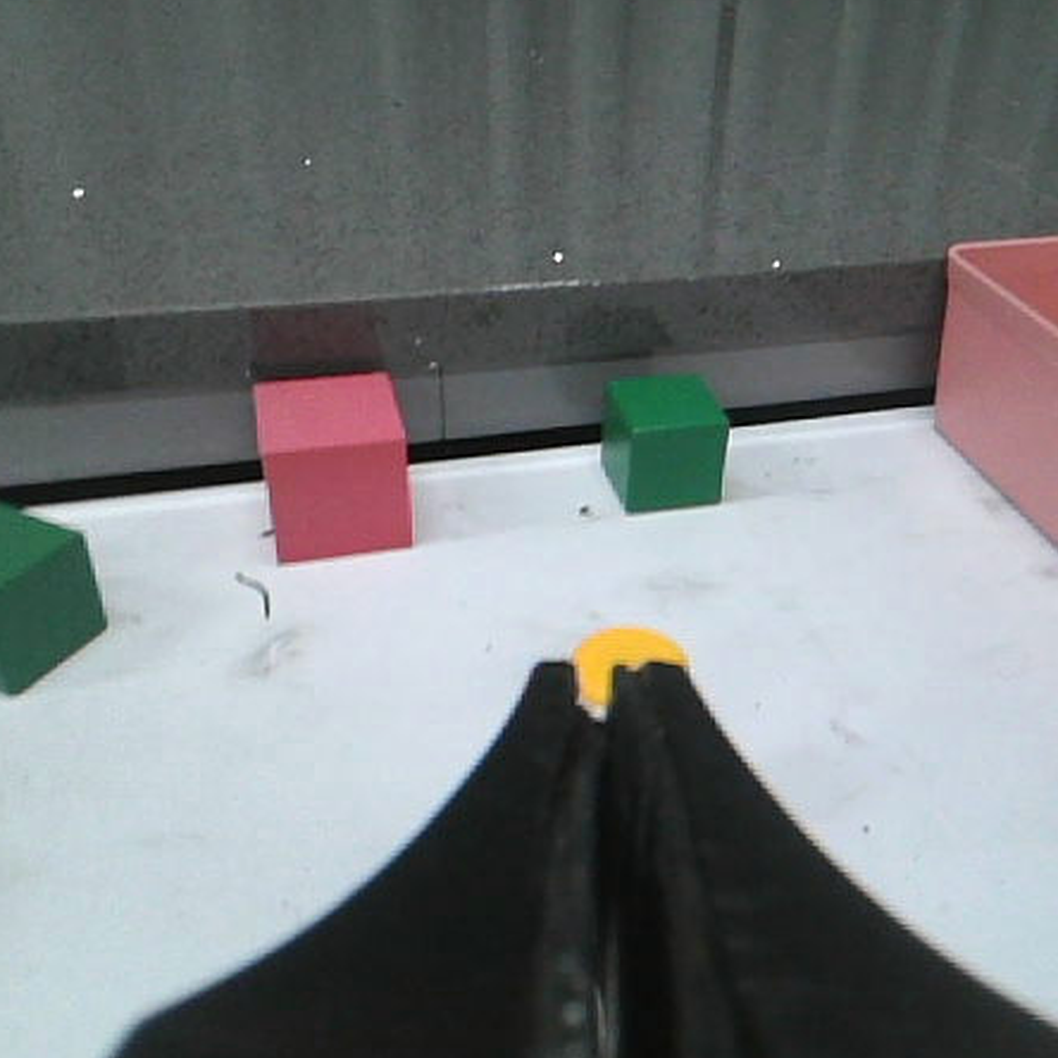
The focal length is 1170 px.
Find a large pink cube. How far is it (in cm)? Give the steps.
Location: (330, 432)
Opposite edges: (324, 377), (347, 555)
Span in pixels = √((347 - 324)² + (555 - 377)²) = 179 px
Actual span ≈ 8.1 cm
Distance = focal length · actual span / span in pixels = 1170 · 8.1 / 179 = 52.9 cm
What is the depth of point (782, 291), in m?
0.586
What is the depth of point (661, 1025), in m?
0.077
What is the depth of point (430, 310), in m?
0.539
